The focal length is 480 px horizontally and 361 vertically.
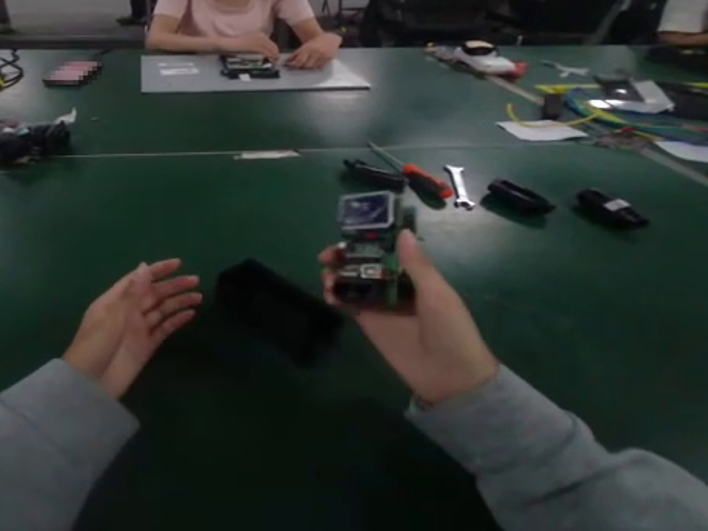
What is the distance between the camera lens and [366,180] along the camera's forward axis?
649 mm

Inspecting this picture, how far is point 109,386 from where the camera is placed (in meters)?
0.329

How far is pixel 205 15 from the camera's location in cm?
109.5

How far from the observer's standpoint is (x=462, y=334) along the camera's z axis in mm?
334

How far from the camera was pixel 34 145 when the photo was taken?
1.874 feet

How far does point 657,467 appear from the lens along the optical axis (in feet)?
1.164

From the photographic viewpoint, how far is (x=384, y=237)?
351 mm

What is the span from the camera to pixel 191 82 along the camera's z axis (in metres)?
0.841

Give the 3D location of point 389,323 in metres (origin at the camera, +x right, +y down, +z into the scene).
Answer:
(0.018, 0.045, 0.354)

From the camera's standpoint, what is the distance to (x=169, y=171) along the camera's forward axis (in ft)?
2.029
